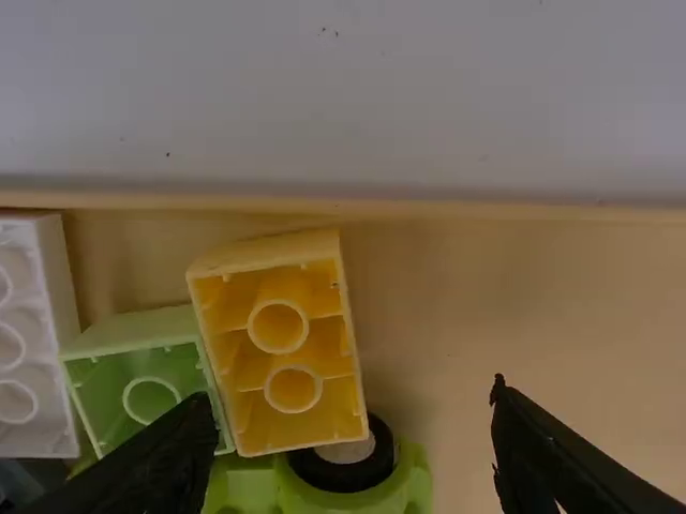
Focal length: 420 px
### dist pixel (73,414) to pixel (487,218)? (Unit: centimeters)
My estimate is 11.9 cm.

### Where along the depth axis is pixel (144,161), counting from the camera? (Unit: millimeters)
I'd estimate 105 mm.

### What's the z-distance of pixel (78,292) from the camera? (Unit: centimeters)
Close to 10.9 cm.

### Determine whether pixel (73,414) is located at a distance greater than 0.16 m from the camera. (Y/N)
N

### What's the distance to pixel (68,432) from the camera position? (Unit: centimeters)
Somewhere near 10.8 cm.

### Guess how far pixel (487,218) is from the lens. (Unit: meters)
0.109 m, roughly.

